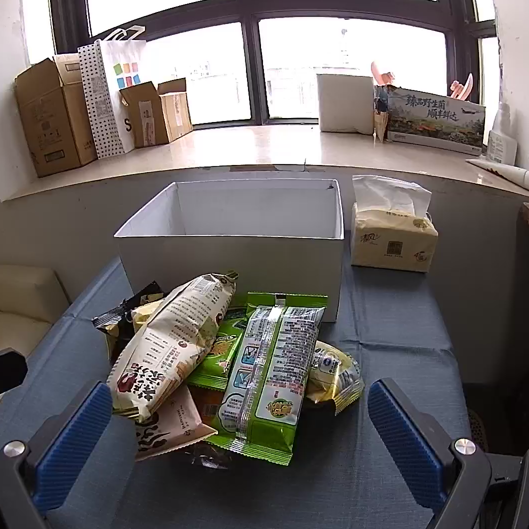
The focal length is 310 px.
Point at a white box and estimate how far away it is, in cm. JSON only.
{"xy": [277, 258], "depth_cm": 33.9}
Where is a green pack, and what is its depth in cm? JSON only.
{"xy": [255, 420], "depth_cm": 22.7}
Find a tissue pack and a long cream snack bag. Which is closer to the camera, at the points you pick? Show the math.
Tissue pack: pixel (394, 233), depth ≈ 41.0 cm
Long cream snack bag: pixel (163, 353), depth ≈ 23.7 cm
Comparison: 23.7 < 41.0
Closer to the camera: long cream snack bag
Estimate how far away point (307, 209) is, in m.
0.494
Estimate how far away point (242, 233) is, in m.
0.549
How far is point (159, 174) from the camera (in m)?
0.588
